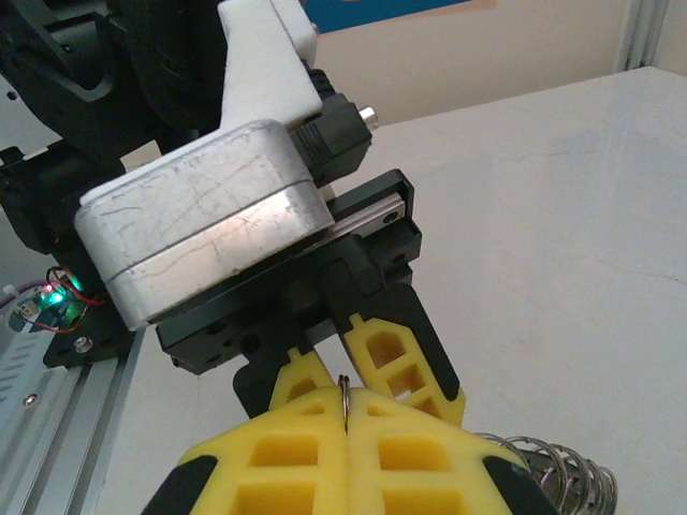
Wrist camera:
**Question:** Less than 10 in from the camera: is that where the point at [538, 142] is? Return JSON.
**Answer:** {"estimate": false}

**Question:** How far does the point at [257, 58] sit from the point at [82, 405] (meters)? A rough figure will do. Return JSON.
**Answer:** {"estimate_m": 0.32}

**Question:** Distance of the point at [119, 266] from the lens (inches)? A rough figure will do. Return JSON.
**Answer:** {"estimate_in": 3}

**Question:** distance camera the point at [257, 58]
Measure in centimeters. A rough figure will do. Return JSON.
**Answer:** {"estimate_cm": 8}

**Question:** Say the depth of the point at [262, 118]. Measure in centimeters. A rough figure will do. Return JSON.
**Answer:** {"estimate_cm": 7}

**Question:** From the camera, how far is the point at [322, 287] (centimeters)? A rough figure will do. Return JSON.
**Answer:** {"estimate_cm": 13}

